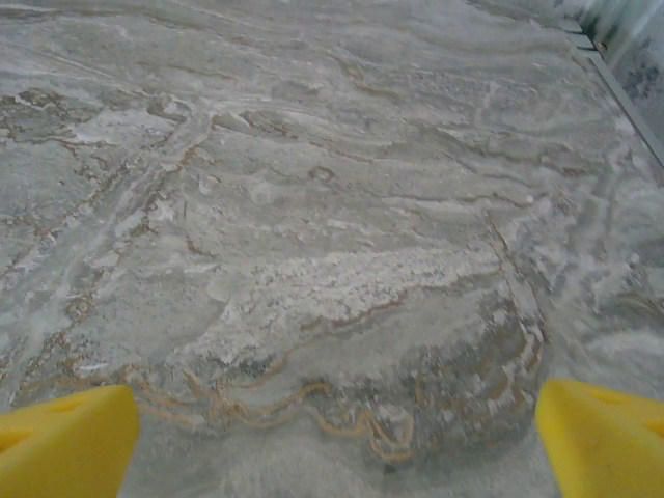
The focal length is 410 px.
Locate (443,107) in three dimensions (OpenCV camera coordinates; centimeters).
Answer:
(7.7, -9.9, 28.1)

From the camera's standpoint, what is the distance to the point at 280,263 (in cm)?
19.6

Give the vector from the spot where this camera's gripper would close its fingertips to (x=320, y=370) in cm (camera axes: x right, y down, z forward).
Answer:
(-0.7, 1.5, 7.5)

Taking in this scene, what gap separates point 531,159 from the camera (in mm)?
262

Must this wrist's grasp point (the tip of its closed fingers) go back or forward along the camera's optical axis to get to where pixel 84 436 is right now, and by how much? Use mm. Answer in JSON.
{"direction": "back", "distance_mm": 17}

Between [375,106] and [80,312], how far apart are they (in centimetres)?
21.0

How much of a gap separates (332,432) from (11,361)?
0.128 m

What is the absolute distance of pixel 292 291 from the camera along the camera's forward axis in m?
0.188

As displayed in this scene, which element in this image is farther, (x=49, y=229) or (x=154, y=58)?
(x=154, y=58)

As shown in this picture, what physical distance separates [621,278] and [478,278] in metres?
0.082

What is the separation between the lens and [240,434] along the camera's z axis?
152 mm

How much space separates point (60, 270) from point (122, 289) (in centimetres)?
3.0

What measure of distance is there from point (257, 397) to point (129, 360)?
54 millimetres

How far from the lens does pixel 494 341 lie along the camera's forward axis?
7.30 inches

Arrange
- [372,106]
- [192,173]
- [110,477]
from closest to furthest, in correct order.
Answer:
1. [110,477]
2. [192,173]
3. [372,106]

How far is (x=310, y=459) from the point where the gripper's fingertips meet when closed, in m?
0.071

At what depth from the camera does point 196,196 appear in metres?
0.213

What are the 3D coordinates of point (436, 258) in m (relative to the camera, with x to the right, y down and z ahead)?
(0.053, 0.005, 0.208)

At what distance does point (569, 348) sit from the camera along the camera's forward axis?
7.41 inches

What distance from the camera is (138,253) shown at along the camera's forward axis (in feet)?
0.622

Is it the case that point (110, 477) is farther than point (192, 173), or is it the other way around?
point (192, 173)

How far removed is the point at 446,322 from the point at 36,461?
0.159 m

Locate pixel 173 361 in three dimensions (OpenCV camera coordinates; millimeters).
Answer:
(-65, 46, 164)

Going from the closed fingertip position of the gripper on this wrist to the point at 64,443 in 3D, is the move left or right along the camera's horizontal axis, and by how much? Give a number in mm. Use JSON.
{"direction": "left", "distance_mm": 49}

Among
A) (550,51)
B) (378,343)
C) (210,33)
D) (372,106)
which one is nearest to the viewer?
(378,343)

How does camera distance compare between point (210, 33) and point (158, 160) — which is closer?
point (158, 160)

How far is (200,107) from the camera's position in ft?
0.826
